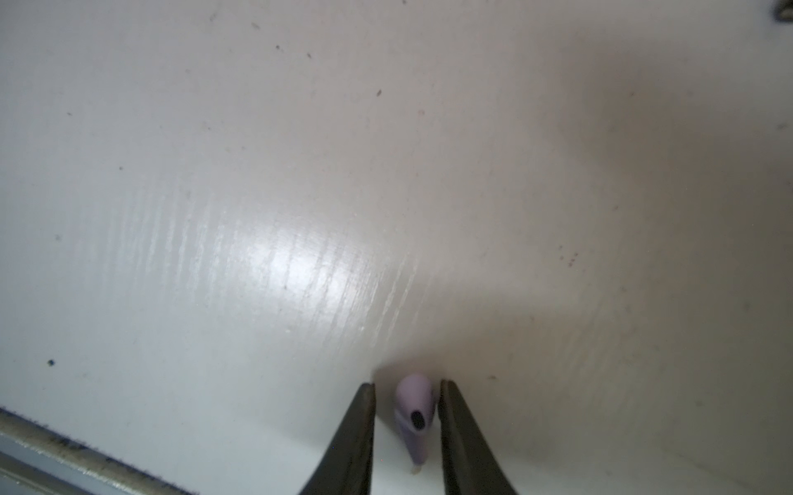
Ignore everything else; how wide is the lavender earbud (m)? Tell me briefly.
0.013 metres or so.
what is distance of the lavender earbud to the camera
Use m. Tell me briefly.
Close to 0.091 metres.
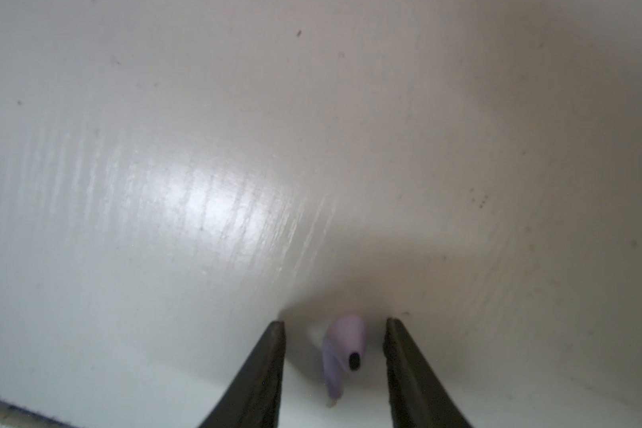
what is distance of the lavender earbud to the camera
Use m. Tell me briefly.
Close to 0.091 metres.
